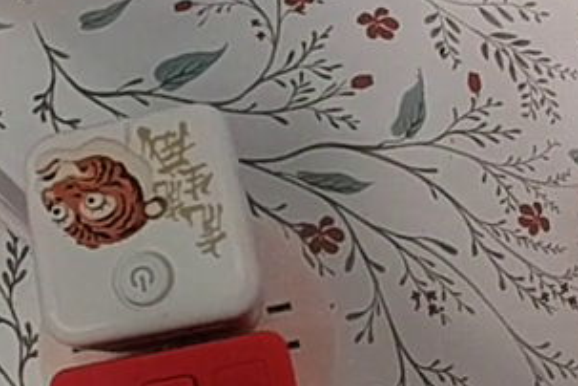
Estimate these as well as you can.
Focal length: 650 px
If the image were rotated 180 degrees, which side would the white cube socket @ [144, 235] be on, left or right?

right

To set a cup down right next to the white cube socket, which side of the image should it go on, left or right?

left

